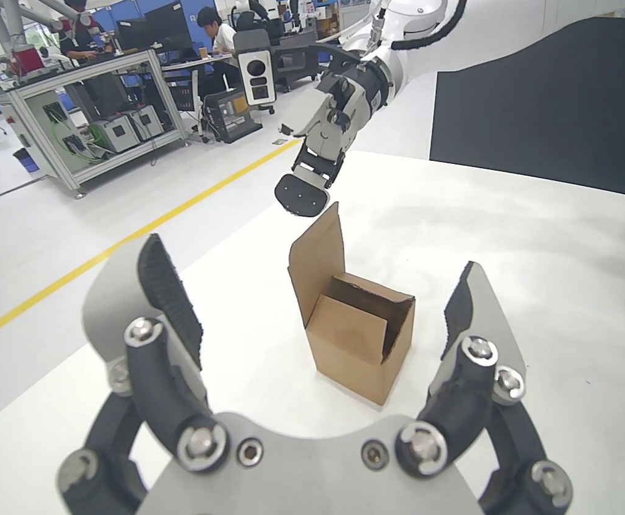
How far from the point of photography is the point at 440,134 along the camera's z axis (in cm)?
112.7

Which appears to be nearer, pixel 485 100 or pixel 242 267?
pixel 242 267

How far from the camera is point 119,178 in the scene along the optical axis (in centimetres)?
266.0

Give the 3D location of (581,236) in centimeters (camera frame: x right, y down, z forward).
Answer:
(39.4, -3.1, 41.1)

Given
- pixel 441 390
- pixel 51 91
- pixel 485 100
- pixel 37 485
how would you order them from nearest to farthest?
pixel 441 390 → pixel 37 485 → pixel 485 100 → pixel 51 91

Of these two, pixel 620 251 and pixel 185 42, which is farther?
pixel 185 42

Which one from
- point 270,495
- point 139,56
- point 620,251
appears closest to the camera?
point 270,495

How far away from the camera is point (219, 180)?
2.308 meters

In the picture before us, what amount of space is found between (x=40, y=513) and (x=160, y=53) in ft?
11.243

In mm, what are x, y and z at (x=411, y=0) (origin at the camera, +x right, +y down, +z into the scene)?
(102, -265, 283)

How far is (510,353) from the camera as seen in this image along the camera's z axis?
0.276 ft

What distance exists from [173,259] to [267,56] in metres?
1.576

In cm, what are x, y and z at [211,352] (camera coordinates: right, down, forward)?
(-12.9, 12.1, 37.7)

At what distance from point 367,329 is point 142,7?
776.4cm

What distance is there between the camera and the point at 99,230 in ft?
6.593

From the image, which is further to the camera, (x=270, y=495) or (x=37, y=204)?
(x=37, y=204)

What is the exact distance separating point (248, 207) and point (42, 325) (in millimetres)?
1261

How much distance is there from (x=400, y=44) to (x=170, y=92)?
127.69 inches

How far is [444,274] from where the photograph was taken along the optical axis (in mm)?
407

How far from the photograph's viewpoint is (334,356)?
285 millimetres

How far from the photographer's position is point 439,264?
1.385 feet

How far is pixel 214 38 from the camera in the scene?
2929 mm

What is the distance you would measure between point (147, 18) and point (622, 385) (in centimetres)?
367.0
